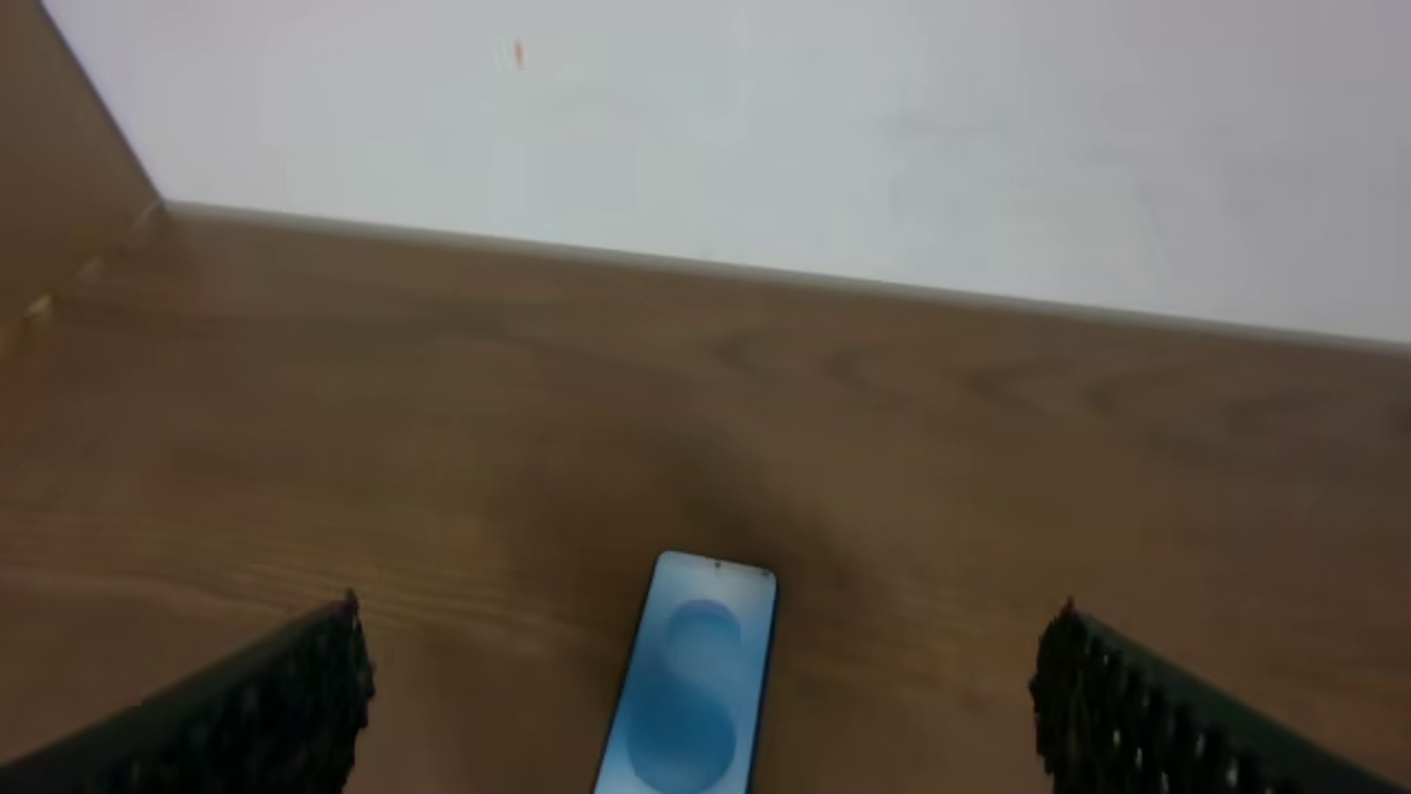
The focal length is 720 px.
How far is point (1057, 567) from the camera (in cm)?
44.6
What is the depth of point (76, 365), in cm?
50.9
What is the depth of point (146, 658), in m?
0.378
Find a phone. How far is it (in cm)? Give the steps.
Pixel: (684, 735)
Edge pixels: (627, 670), (761, 696)
Span in the image = √((761 - 627)² + (696 - 670)²) = 136 px
True span ≈ 7.3 cm
Distance from the camera = focal length · true span / span in the image = 720 · 7.3 / 136 = 38.6 cm
